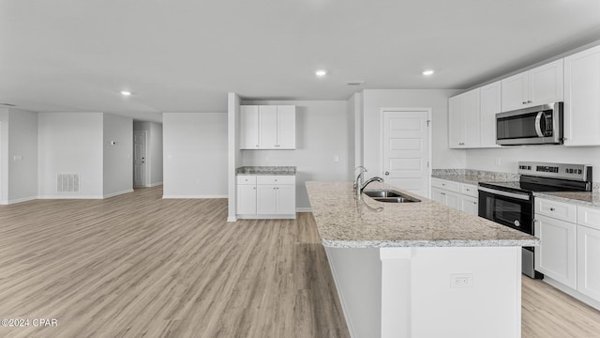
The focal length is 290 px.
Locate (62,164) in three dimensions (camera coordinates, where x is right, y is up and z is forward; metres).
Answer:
(-6.23, 0.11, 7.53)

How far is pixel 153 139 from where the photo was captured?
33.3ft

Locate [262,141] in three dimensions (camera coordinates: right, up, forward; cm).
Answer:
(-74, 54, 556)

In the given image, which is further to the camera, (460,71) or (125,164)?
(125,164)

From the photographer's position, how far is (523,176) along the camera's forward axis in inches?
143

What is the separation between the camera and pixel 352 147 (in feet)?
17.8

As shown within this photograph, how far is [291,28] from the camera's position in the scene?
257 cm

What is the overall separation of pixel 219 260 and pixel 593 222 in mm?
3393

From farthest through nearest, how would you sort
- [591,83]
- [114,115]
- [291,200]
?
1. [114,115]
2. [291,200]
3. [591,83]

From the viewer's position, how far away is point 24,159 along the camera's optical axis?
23.4ft

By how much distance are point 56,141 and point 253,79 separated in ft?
21.5

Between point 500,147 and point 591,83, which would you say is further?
point 500,147

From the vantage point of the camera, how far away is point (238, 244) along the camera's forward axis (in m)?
3.84

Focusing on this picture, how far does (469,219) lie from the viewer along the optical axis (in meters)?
1.58

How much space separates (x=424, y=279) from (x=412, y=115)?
4.09 metres

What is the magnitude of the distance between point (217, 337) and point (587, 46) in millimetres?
4388

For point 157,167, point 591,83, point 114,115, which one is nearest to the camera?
point 591,83

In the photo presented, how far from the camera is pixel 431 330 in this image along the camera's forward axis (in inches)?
49.9

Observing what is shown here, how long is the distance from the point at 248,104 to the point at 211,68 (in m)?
2.13

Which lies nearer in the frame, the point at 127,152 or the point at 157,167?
the point at 127,152

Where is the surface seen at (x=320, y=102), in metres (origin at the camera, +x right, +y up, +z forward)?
(0.41, 1.36, 5.91)

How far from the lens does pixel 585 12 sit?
2.30 m

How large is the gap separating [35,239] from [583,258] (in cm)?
616
